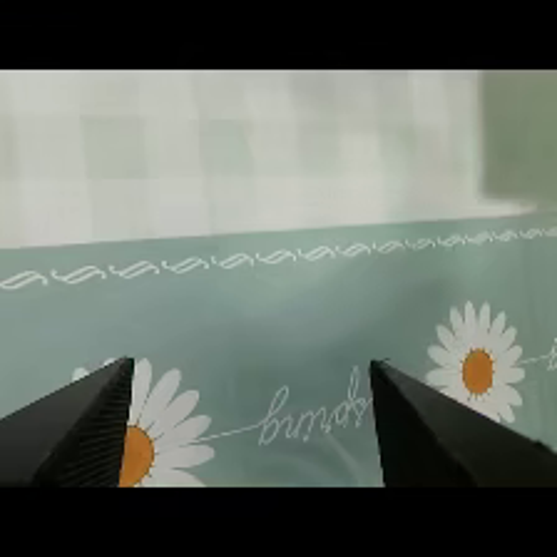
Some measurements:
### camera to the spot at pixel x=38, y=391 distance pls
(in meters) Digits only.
0.348

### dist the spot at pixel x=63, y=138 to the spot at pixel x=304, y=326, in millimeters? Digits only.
208

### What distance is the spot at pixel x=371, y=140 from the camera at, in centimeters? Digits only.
47.7

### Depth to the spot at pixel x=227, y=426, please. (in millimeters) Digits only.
403

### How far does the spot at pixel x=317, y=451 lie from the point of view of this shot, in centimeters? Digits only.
43.6

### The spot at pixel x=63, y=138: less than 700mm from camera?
yes

